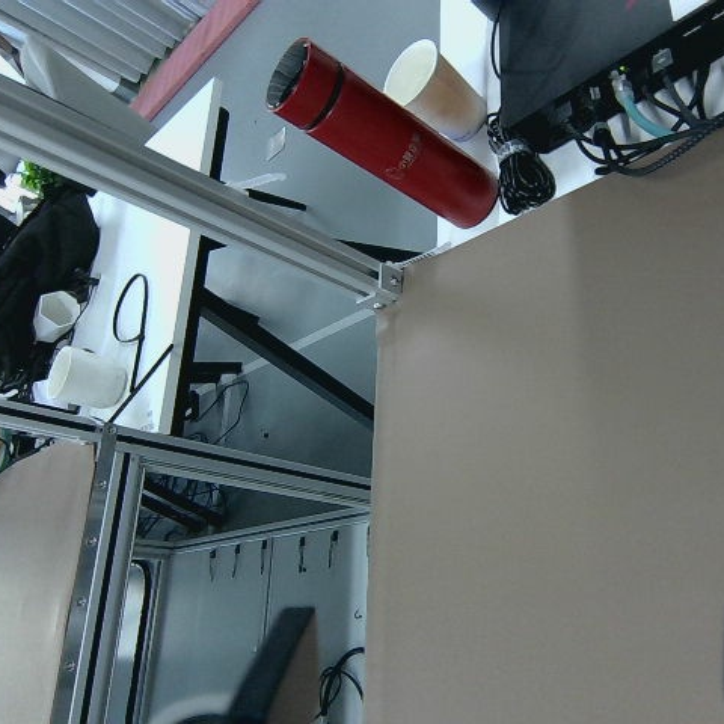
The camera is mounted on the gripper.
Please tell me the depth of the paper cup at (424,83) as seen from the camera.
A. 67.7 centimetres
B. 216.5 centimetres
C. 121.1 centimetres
A
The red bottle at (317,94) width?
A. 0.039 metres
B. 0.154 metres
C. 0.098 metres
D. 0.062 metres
D
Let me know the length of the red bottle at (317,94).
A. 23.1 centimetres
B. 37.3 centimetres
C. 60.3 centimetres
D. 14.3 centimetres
A
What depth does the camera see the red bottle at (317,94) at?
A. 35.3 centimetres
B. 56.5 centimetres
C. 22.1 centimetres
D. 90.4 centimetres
B
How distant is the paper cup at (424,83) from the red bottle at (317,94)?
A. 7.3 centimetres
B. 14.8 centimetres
B
